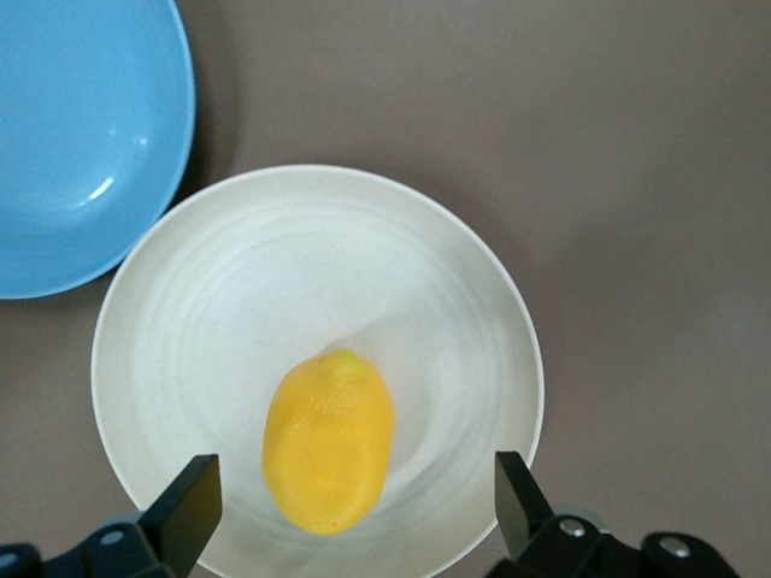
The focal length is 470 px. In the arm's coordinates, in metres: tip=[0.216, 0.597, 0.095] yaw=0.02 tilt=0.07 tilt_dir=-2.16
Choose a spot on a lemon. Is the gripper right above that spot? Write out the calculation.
Lemon: at (328, 438)
Spot straight below the gripper: (365, 419)
Gap right in the image ≈ -0.014 m
Gap up in the image ≈ -0.005 m
Image right, in the arm's axes = (cos(yaw), sin(yaw)) = (cos(0.02), sin(0.02)) = (1.000, 0.020)
Image up, in the arm's axes = (-sin(yaw), cos(yaw)) = (-0.020, 1.000)
Move = gap right × image right + gap up × image up = -0.014 × (1.000, 0.020) + (-0.005) × (-0.020, 1.000) = (-0.014, -0.005) m
New position = tip + move = (0.216, 0.597) + (-0.014, -0.005) = (0.202, 0.592) m
Length of the move = √((-0.014)² + (-0.005)²) = 0.015 m
Lined up (within 0.02 m)? 0.015 < 0.02, so yes
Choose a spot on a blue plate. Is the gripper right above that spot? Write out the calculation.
Blue plate: at (98, 89)
Spot straight below the gripper: (365, 419)
Gap right in the image ≈ -0.132 m
Gap up in the image ≈ 0.147 m
Image right, in the arm's axes = (cos(yaw), sin(yaw)) = (cos(0.02), sin(0.02)) = (1.000, 0.020)
Image up, in the arm's axes = (-sin(yaw), cos(yaw)) = (-0.020, 1.000)
Move = gap right × image right + gap up × image up = -0.132 × (1.000, 0.020) + 0.147 × (-0.020, 1.000) = (-0.135, 0.144) m
New position = tip + move = (0.216, 0.597) + (-0.135, 0.144) = (0.081, 0.741) m
Length of the move = √((-0.135)² + 0.144²) = 0.197 m
Lined up (within 0.02 m)? 0.197 ≥ 0.02, so no
